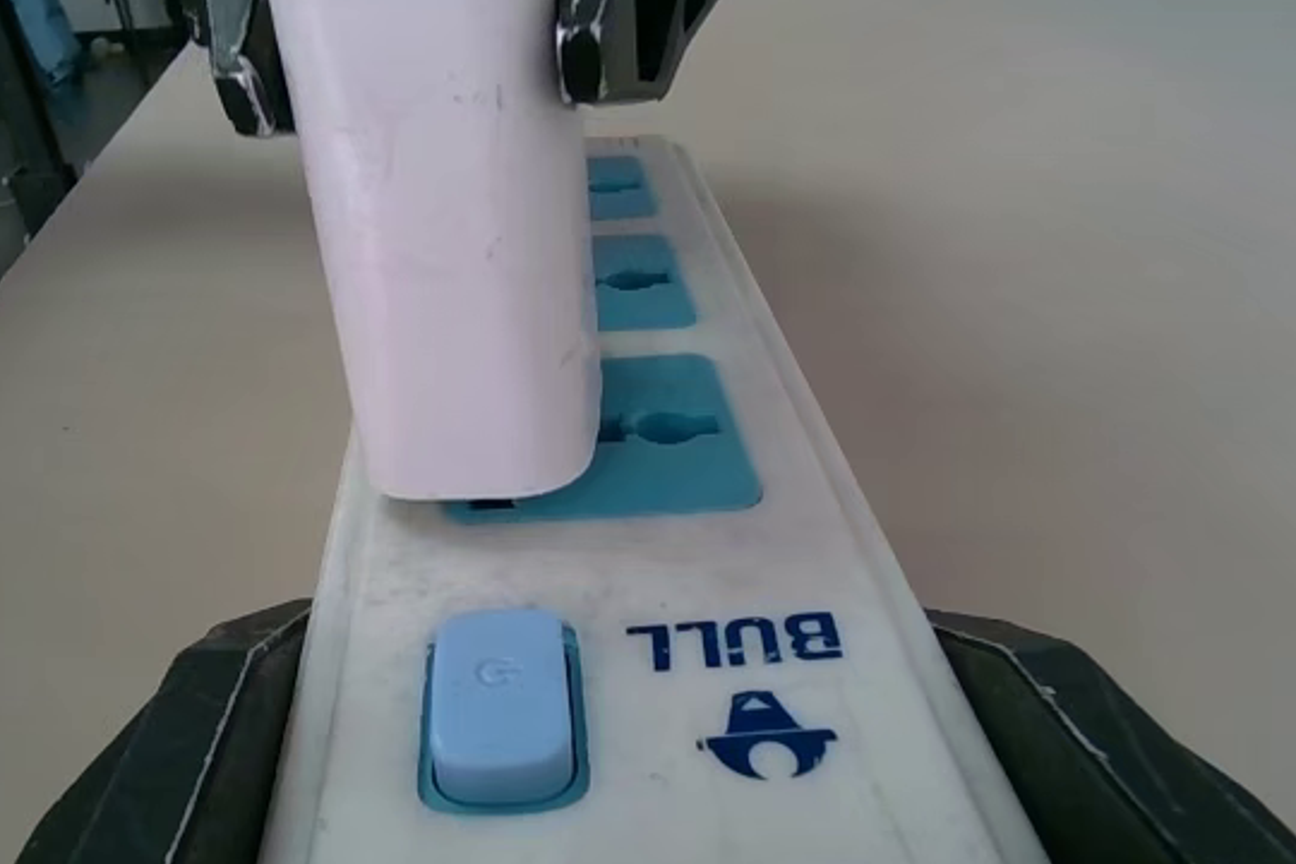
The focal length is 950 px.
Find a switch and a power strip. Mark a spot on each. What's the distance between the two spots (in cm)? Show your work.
Switch: at (498, 723), depth ≈ 7.1 cm
Power strip: at (795, 817), depth ≈ 6.8 cm
Difference in the image plane ≈ 2.2 cm
Depth difference = 7.1 - 6.8 = 0.3 cm
Total distance = √(difference in the image plane² + depth difference²) = √(2.2² + 0.3²) = 2.2 cm
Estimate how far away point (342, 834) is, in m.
0.067
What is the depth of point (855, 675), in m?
0.076
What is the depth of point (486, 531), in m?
0.092
